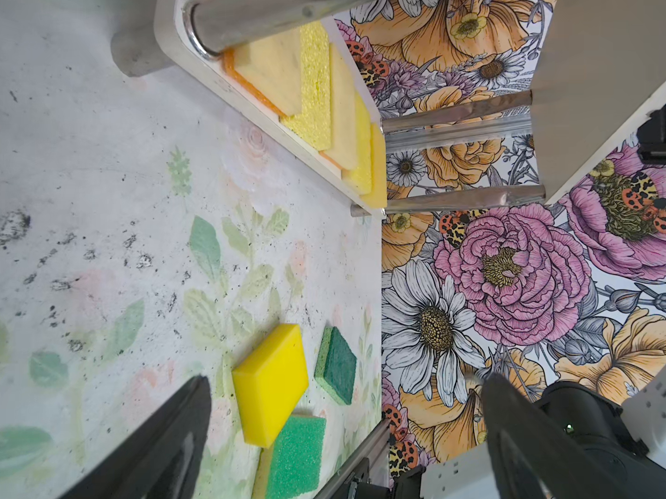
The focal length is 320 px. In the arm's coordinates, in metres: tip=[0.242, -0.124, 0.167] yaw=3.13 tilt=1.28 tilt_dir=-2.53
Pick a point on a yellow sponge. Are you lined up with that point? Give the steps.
Yellow sponge: at (270, 378)
Spot straight below the gripper: (26, 345)
Error right in the image ≈ 0.171 m
Error up in the image ≈ -0.064 m
Image right, in the arm's axes = (cos(yaw), sin(yaw)) = (cos(3.13), sin(3.13)) = (-1.000, 0.012)
Image up, in the arm's axes = (-sin(yaw), cos(yaw)) = (-0.012, -1.000)
Move = error right × image right + error up × image up = 0.171 × (-1.000, 0.012) + (-0.064) × (-0.012, -1.000) = (-0.170, 0.066) m
Target = tip + move = (0.242, -0.124) + (-0.170, 0.066) = (0.072, -0.058) m
Distance to move = √((-0.170)² + 0.066²) = 0.182 m
Lined up (within 0.02 m)? 0.182 ≥ 0.02, so no
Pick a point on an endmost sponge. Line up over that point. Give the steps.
Endmost sponge: at (292, 460)
Spot straight below the gripper: (26, 345)
Error right in the image ≈ 0.222 m
Error up in the image ≈ -0.157 m
Image right, in the arm's axes = (cos(yaw), sin(yaw)) = (cos(3.13), sin(3.13)) = (-1.000, 0.012)
Image up, in the arm's axes = (-sin(yaw), cos(yaw)) = (-0.012, -1.000)
Move = error right × image right + error up × image up = 0.222 × (-1.000, 0.012) + (-0.157) × (-0.012, -1.000) = (-0.220, 0.160) m
Target = tip + move = (0.242, -0.124) + (-0.220, 0.160) = (0.022, 0.036) m
Distance to move = √((-0.220)² + 0.160²) = 0.272 m
Lined up already (within 0.02 m)? 0.272 ≥ 0.02, so no
